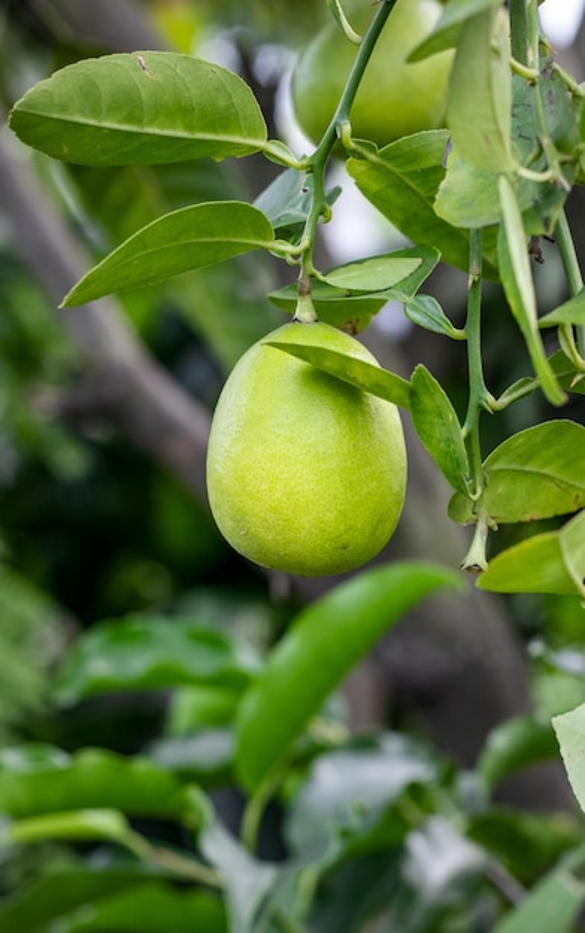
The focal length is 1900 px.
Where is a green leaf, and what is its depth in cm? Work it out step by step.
Position in the image: (139, 112)
Opposite edges: (14, 112), (258, 109)
Size in pixels = √((258 - 14)² + (112 - 109)²) = 244 px
Actual size ≈ 7.5 cm
Distance from the camera = focal length × actual size / size in pixels = 1900 × 7.5 / 244 = 58.4 cm
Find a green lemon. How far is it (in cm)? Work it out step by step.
Position in the image: (303, 459)
Opposite edges: (282, 328), (324, 573)
Size in pixels = √((324 - 282)² + (573 - 328)²) = 249 px
Actual size ≈ 7.9 cm
Distance from the camera = focal length × actual size / size in pixels = 1900 × 7.9 / 249 = 60.3 cm
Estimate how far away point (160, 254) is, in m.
0.580
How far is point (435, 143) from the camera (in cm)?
60.7
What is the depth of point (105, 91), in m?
0.574
